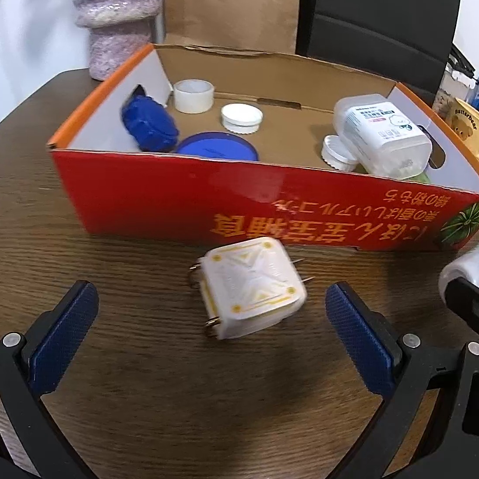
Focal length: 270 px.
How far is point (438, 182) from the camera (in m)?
0.194
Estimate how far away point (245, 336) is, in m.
0.128
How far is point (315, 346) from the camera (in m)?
0.123
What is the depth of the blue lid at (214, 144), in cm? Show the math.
Physical size ~ 5.9 cm
Endpoints: (181, 142), (254, 148)
Size in the image = sqrt((254 - 181)**2 + (148 - 142)**2) = 73 px
Depth = focal length * physical size / size in the image = 270 * 5.9 / 73 = 21.8 cm
